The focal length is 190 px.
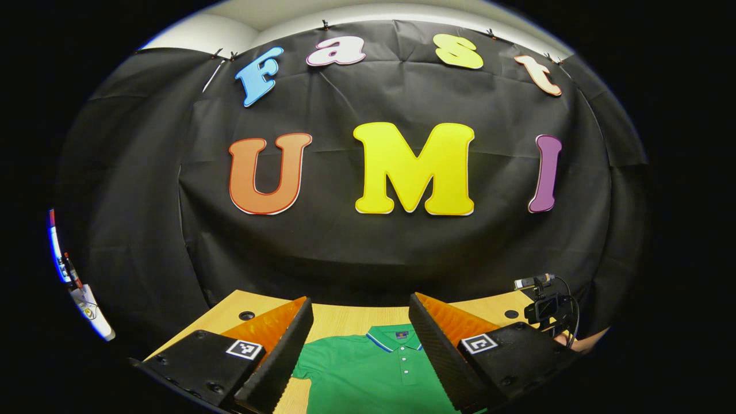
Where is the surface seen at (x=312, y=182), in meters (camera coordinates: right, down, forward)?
(-0.136, -0.079, 0.441)

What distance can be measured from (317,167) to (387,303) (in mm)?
486

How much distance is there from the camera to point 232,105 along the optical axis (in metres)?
0.387

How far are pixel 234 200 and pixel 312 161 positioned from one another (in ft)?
0.887

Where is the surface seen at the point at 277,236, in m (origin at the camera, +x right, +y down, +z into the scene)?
(-0.242, 0.081, 0.452)

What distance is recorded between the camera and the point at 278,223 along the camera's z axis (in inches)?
17.66

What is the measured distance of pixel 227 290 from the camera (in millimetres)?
465

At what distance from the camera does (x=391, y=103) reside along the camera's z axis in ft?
1.332

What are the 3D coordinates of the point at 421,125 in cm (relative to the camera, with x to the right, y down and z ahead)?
(13.9, -24.4, 40.7)

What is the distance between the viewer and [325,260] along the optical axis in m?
0.463

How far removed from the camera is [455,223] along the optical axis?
43.9 cm

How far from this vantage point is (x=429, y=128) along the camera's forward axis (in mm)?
406

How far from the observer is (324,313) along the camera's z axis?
0.424m

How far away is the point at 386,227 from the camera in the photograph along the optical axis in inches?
17.70

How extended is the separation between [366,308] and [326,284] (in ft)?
0.455

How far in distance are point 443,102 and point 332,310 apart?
2.360ft

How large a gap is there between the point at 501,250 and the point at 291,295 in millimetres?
680

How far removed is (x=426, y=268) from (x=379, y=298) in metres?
0.173
